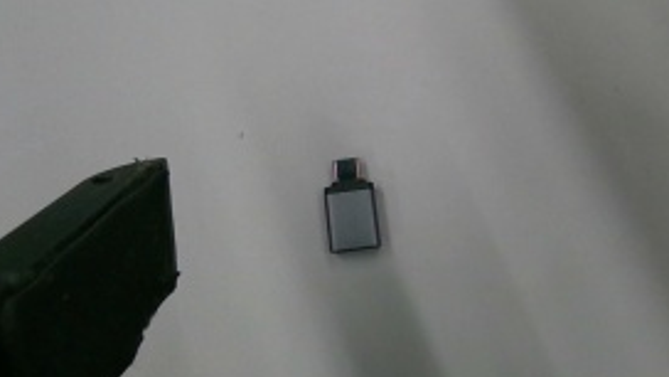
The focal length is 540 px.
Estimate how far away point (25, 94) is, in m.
0.170
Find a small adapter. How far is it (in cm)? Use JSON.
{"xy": [350, 203], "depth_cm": 15.2}
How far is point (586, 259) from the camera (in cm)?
15.2
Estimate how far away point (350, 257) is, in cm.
15.3
